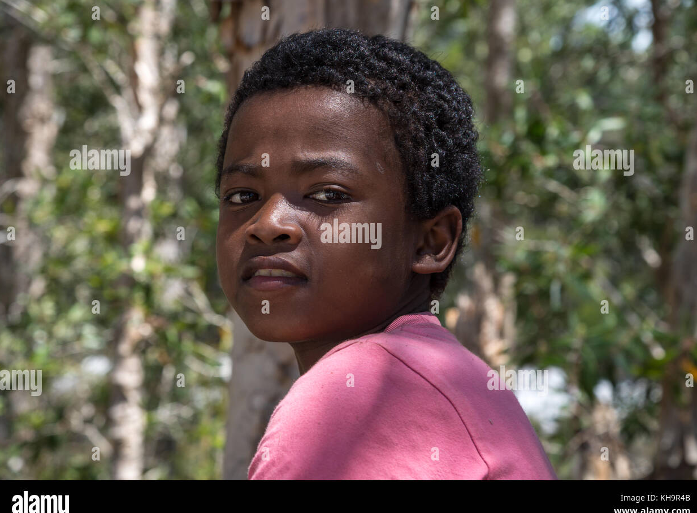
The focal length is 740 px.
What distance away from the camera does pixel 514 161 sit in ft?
15.5

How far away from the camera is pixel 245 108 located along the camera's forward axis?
1.57 meters

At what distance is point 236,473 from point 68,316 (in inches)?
155

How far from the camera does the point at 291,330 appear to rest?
143 centimetres

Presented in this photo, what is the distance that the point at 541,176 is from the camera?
16.6ft

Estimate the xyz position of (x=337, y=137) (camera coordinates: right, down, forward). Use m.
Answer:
(-0.02, -0.23, 1.43)

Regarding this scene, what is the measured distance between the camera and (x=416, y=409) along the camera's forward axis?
116 centimetres

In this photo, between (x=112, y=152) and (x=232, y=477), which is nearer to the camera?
(x=232, y=477)

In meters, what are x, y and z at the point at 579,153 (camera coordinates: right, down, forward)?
(1.50, -0.67, 4.80)

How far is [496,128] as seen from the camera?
5.09 metres

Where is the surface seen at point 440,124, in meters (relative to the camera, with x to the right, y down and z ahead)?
(0.21, -0.30, 1.66)

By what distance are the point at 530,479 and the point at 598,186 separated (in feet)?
15.1

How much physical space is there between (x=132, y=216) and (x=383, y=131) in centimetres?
448

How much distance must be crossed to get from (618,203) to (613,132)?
2.01 ft

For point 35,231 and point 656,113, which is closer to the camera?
point 656,113

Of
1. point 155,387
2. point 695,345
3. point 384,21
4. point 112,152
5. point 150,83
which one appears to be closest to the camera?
point 384,21

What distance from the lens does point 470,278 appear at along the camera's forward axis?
8.61 metres

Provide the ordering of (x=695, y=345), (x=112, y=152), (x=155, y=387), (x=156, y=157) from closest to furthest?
(x=695, y=345)
(x=112, y=152)
(x=156, y=157)
(x=155, y=387)

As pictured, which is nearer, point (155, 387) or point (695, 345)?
point (695, 345)

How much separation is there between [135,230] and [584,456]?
12.9 feet

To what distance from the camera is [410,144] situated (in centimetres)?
154

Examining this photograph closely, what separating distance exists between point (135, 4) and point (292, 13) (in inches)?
132

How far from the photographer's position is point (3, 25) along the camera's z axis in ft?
29.0
